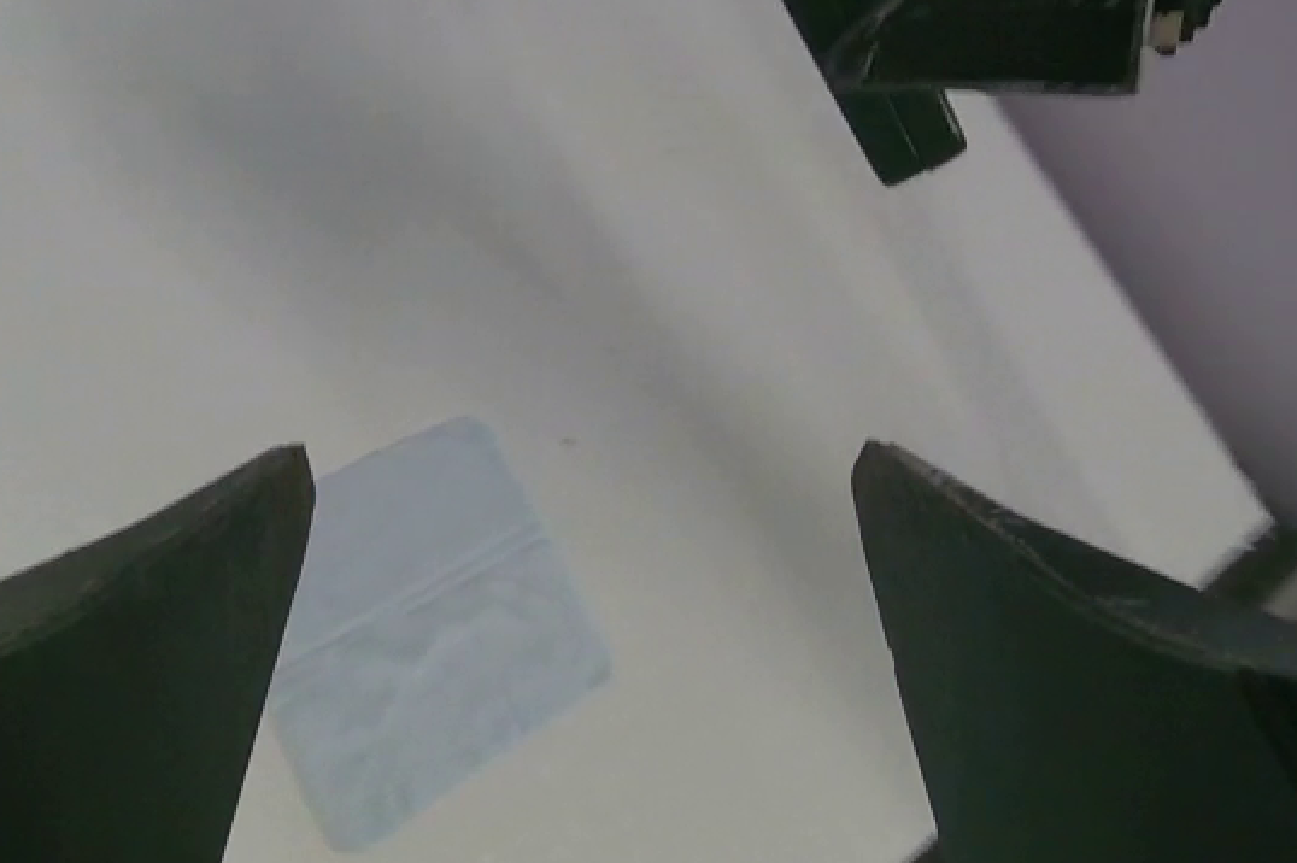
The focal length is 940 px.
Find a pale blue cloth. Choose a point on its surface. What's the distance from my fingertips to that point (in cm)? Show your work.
Where the fingertips would meet: at (577, 445), depth ≈ 14.9 cm
Pale blue cloth: at (444, 637), depth ≈ 39.3 cm
Ahead = object depth - fingertip depth = 39.3 - 14.9 = 24.4 cm
Right of the fingertips ≈ -5.9 cm
Down from the fingertips ≈ 11.0 cm
Total distance = sqrt(ahead^2 + right^2 + down^2) = sqrt(24.4^2 + (-5.9)^2 + 11.0^2) = 27.4 cm
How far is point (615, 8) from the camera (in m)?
0.624
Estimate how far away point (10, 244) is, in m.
0.385
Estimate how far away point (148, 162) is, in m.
0.428
